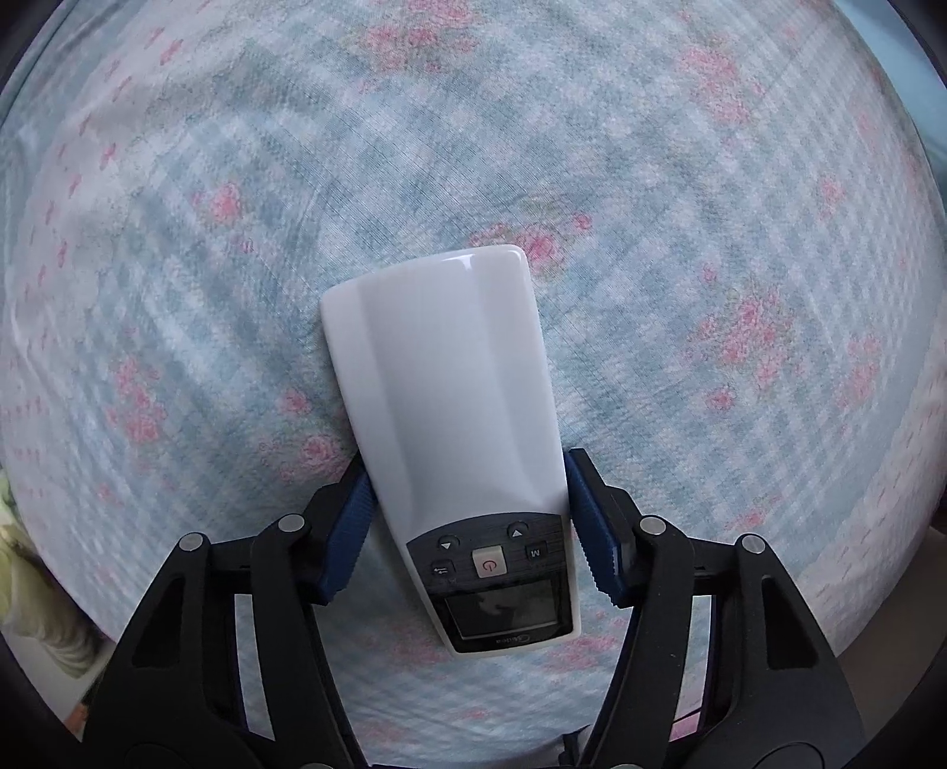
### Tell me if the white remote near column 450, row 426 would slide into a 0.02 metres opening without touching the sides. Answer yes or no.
No.

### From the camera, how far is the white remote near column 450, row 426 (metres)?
0.083 metres.

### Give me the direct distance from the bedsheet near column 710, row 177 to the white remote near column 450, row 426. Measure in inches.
4.1 inches.

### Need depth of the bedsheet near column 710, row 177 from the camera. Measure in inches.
3.3 inches.

